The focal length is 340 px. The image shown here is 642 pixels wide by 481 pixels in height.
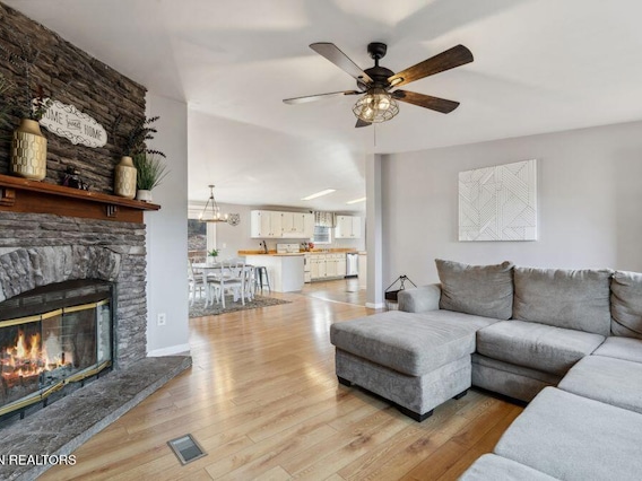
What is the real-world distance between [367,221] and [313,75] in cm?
309

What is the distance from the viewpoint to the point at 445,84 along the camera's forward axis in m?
2.85

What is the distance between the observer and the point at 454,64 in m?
1.93

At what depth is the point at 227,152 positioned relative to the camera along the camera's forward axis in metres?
5.26

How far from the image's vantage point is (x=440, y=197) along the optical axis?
16.3ft

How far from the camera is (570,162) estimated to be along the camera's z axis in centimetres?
388

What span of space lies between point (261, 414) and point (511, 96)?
333 centimetres

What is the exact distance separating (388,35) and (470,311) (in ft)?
7.28

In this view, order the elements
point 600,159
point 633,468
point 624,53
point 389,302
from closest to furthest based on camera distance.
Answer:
point 633,468, point 624,53, point 600,159, point 389,302

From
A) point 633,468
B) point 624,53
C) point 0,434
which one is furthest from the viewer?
point 624,53

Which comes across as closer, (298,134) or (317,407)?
(317,407)

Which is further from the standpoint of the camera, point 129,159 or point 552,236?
point 552,236

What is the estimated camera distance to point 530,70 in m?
2.58

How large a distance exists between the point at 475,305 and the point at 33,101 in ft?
11.2

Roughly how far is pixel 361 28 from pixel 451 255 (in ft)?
11.5

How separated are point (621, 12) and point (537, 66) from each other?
2.03 feet

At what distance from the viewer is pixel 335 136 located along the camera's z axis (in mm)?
4453

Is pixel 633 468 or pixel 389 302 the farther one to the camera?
pixel 389 302

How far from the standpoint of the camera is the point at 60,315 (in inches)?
95.1

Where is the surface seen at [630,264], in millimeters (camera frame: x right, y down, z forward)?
(3326, 261, 3548)

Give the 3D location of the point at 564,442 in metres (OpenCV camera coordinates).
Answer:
(0.82, 0.68, 1.12)

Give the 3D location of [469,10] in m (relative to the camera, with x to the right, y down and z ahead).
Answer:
(0.86, -1.32, 1.94)

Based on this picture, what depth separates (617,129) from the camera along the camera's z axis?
11.8 ft
